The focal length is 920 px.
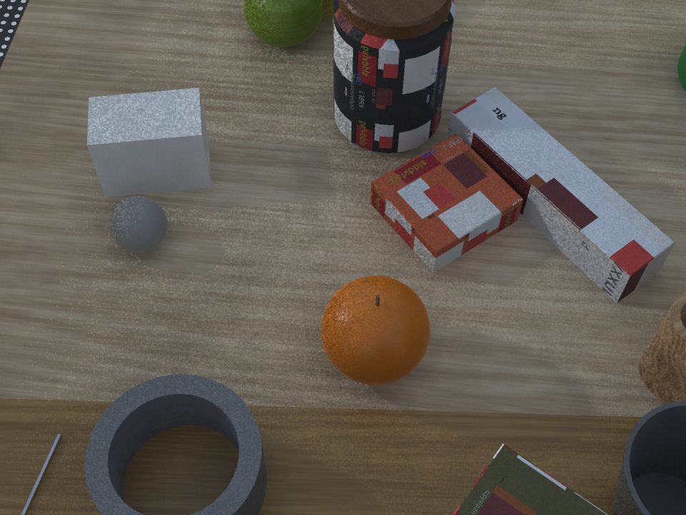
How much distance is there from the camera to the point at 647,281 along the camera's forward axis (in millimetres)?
661

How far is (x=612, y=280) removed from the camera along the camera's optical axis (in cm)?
63.9

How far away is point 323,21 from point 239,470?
42.8 cm

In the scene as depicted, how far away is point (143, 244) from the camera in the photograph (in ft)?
2.127

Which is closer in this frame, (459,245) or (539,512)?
(539,512)

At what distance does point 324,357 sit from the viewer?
2.055ft

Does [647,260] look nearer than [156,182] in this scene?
Yes

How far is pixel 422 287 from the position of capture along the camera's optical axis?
2.155 feet

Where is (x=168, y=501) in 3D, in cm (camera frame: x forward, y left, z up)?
(57.0, 10.8, -15.1)

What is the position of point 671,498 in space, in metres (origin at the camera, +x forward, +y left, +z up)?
(0.569, -0.202, -0.148)

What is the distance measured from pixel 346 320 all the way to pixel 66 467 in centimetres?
19.9

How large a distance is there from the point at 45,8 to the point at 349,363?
45.4cm

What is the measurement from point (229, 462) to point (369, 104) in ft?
0.896

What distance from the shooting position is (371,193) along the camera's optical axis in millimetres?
685

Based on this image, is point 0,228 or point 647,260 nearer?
point 647,260

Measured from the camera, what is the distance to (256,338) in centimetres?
63.4

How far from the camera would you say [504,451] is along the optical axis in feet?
1.406

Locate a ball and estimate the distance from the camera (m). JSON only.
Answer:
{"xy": [138, 224], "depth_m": 0.641}
